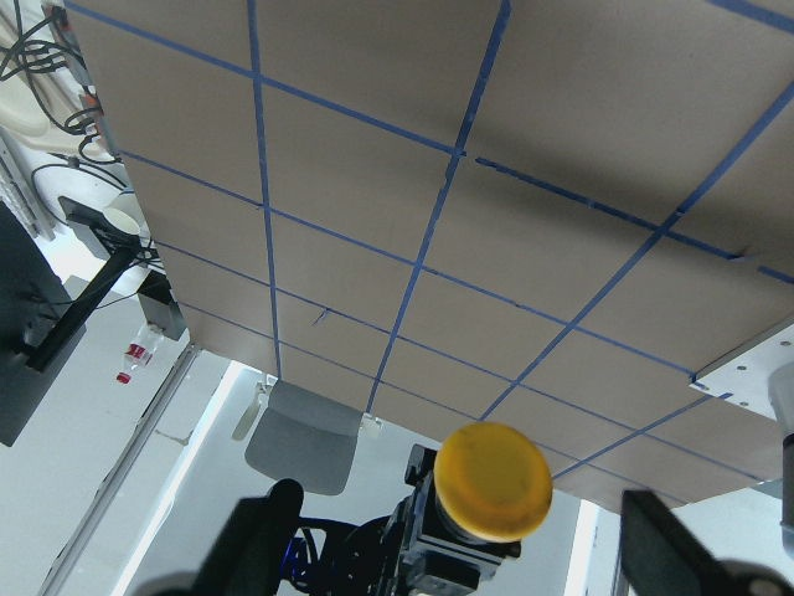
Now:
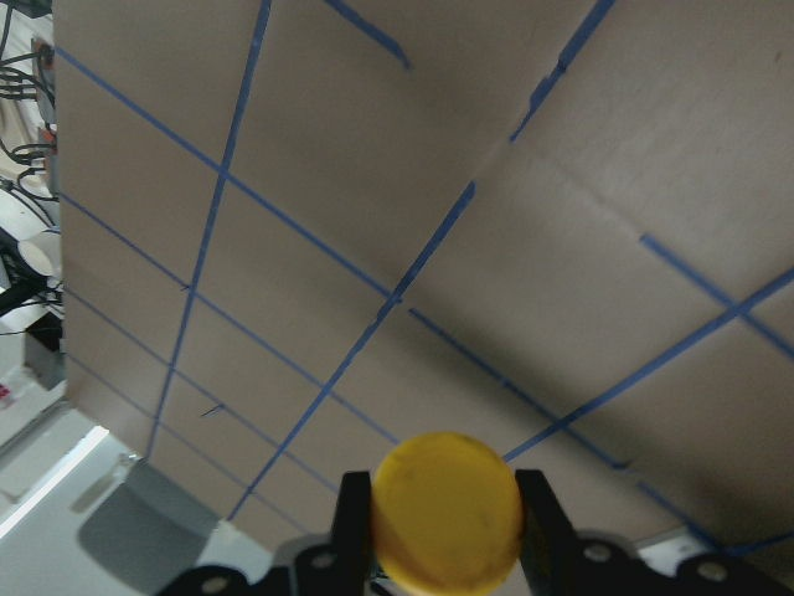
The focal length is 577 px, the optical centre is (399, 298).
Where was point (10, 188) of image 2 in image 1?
[77, 164]
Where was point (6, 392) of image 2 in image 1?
[142, 350]
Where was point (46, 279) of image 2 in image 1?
[138, 240]
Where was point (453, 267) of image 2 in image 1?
[509, 97]
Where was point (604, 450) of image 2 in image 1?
[715, 244]
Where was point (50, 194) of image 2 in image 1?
[112, 157]
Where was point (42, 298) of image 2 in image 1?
[141, 259]
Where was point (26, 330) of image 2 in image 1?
[138, 292]
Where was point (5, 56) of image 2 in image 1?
[24, 31]
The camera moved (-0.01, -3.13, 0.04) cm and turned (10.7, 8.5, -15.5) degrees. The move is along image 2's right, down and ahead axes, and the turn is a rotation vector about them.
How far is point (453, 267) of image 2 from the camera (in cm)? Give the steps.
In image 1: (509, 97)
Lens distortion: small
With the camera's turn undone = (509, 97) rotated by (-10.7, -8.5, 15.5) degrees = (453, 236)
Shift in y = 236 − 267 = -31 px
Pixels from centre = 236 − 298 = -62 px
Depth = (focal length × move down − pixels from centre × move ahead) / shift = (577 × (-3.13) − (-62) × 0.04) / (-31) = (-1806.01 − (-2.48)) / (-31) = -1803.53 / (-31) = 58.2 cm
